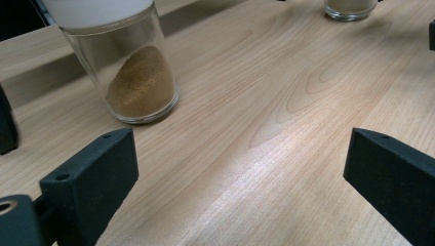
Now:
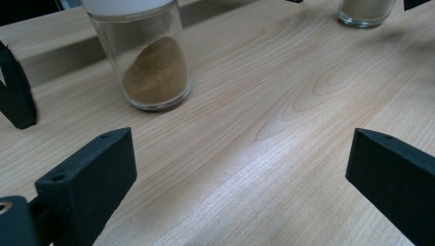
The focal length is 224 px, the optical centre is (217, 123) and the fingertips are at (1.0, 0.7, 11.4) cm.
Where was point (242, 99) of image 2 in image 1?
[233, 104]
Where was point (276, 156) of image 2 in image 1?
[273, 162]
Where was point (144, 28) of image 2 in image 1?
[122, 38]
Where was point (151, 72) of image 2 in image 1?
[135, 83]
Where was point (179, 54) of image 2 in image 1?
[162, 63]
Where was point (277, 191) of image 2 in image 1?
[277, 200]
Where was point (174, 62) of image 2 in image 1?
[158, 71]
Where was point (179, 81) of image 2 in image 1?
[164, 91]
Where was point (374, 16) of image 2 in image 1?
[361, 9]
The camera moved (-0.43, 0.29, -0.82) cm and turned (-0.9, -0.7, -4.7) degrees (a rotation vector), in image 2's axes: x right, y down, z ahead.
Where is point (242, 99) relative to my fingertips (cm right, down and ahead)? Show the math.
In image 1: (233, 104)
Lens distortion: small
Without the rotation = (233, 104) rotated by (0.9, 0.7, 4.7) degrees = (237, 102)
Shift in x = 237 - 242 = -5 px, too small to triangulate
Depth by eye ~ 18.2 cm
Right of the camera = (x - centre x) * depth / focal length = (242 - 217) * 18.2 / 224 = 2.0 cm
Down from the camera = (y - centre y) * depth / focal length = (99 - 123) * 18.2 / 224 = -1.9 cm
From the fingertips = (right, down, depth) - fingertips = (2.0, -1.9, 18.2) - (1.0, 0.7, 11.4) = (1.0, -2.6, 6.8) cm
Between the fingers? no
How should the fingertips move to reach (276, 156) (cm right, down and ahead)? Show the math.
In image 1: (273, 162)
Lens distortion: small
Without the rotation = (273, 162) rotated by (0.9, 0.7, 4.7) degrees = (273, 163)
Shift in y = 163 - 156 = 7 px, too small to triangulate
Depth by eye ~ 14.2 cm
Right of the camera = (x - centre x) * depth / focal length = (276 - 217) * 14.2 / 224 = 3.7 cm
Down from the camera = (y - centre y) * depth / focal length = (156 - 123) * 14.2 / 224 = 2.1 cm
From the fingertips = (right, down, depth) - fingertips = (3.7, 2.1, 14.2) - (1.0, 0.7, 11.4) = (2.7, 1.4, 2.8) cm
Between the fingers? no
